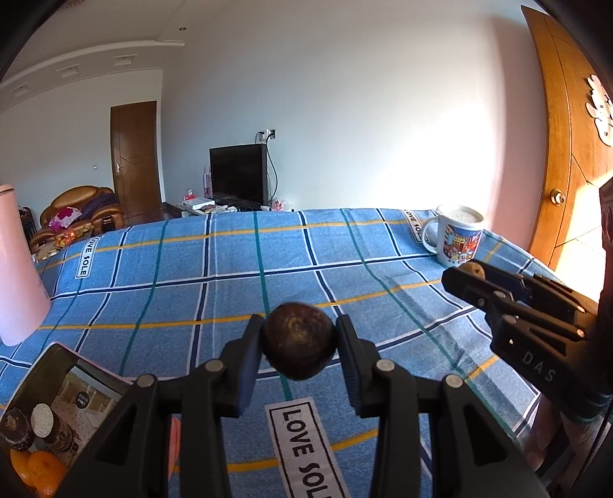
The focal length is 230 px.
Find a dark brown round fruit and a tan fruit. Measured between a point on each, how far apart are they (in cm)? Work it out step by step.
Dark brown round fruit: at (299, 339), depth ≈ 10.1 cm
Tan fruit: at (474, 269), depth ≈ 13.0 cm
Gap across the image ≈ 12.5 cm
Depth gap = 13.0 − 10.1 = 2.9 cm
Total distance = √(gap across the image² + depth gap²) = √(12.5² + 2.9²) = 12.8 cm
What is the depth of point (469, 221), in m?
0.310
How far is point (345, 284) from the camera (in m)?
0.308
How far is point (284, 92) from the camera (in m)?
1.324
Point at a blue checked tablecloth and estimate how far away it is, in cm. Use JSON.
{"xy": [229, 276], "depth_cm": 30.9}
